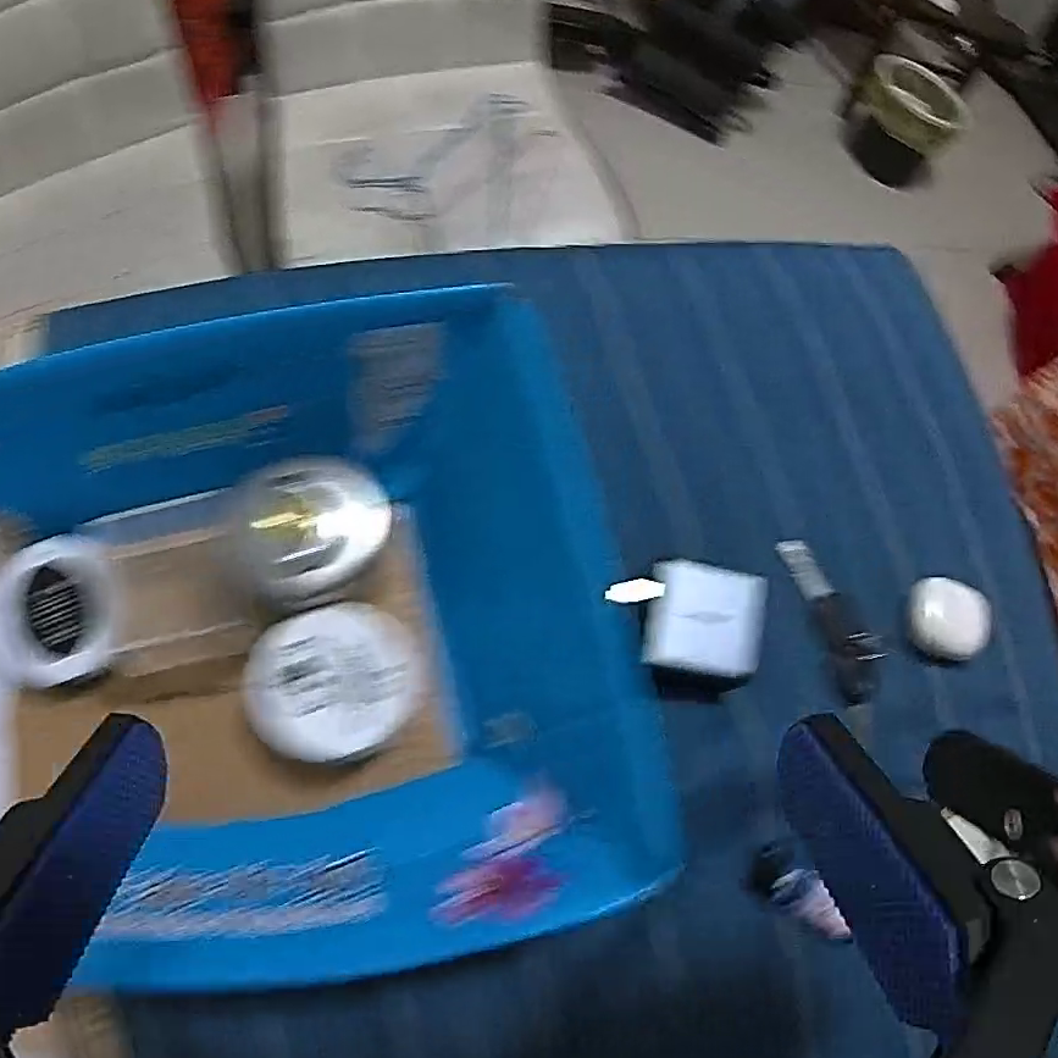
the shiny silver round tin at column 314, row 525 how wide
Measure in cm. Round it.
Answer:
8 cm wide.
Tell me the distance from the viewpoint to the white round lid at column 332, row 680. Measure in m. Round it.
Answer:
0.32 m or so.
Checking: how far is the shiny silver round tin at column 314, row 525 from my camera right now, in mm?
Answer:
I'd estimate 328 mm.
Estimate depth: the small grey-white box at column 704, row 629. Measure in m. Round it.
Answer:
It's about 0.36 m away.
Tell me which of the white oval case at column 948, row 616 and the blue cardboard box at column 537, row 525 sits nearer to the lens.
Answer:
It's the blue cardboard box.
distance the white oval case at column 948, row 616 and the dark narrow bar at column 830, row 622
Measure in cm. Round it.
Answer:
Close to 8 cm.
